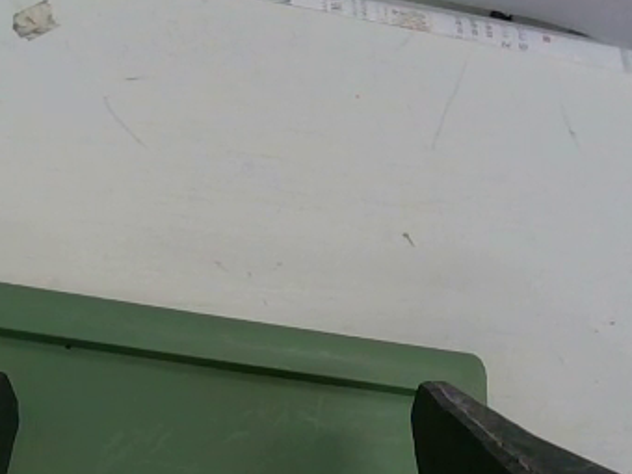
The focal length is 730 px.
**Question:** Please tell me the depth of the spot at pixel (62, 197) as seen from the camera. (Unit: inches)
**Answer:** About 15.8 inches.

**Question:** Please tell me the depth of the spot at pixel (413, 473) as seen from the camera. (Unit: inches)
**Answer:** About 6.7 inches.

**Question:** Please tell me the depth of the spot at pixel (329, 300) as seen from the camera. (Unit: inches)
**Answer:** About 17.0 inches.

